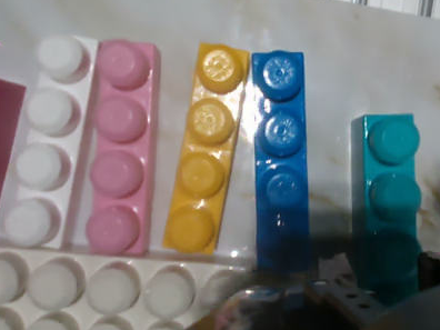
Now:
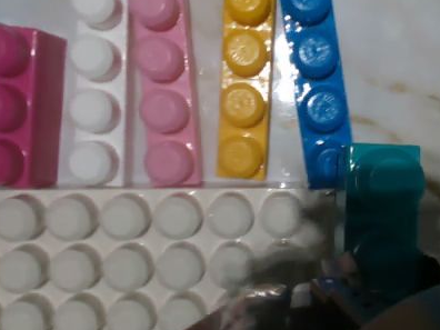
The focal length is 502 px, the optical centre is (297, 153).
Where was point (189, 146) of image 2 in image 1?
[137, 211]
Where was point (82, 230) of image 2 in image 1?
[7, 295]
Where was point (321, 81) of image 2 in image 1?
[284, 160]
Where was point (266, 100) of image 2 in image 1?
[225, 173]
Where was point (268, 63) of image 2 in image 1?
[232, 136]
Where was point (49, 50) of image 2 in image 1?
[4, 99]
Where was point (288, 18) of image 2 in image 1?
[258, 93]
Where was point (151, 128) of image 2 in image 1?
[100, 191]
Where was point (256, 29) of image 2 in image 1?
[224, 98]
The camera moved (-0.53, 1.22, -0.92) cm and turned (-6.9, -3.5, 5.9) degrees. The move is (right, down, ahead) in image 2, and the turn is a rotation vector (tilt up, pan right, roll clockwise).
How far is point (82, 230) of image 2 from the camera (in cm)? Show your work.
Match in image 1: (7, 295)
Lens distortion: small
Without the rotation = (7, 295) rotated by (6.9, 3.5, -5.9) degrees = (66, 254)
Parallax in y = 254 − 230 = 24 px
Pixels from centre = 254 − 153 = 101 px
Depth = (focal length × move down − pixels from centre × move ahead) / parallax = (502 × 1.22 − 101 × (-0.92)) / 24 = (612.44 − (-92.92)) / 24 = 705.36 / 24 = 29.4 cm
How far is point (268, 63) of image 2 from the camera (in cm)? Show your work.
Match in image 1: (232, 136)
Lens distortion: small
Without the rotation = (232, 136) rotated by (6.9, 3.5, -5.9) degrees = (258, 81)
Parallax in y = 81 − 63 = 18 px
Pixels from centre = 81 − 153 = -72 px
Depth = (focal length × move down − pixels from centre × move ahead) / parallax = (502 × 1.22 − (-72) × (-0.92)) / 18 = (612.44 − 66.24) / 18 = 546.2 / 18 = 30.3 cm
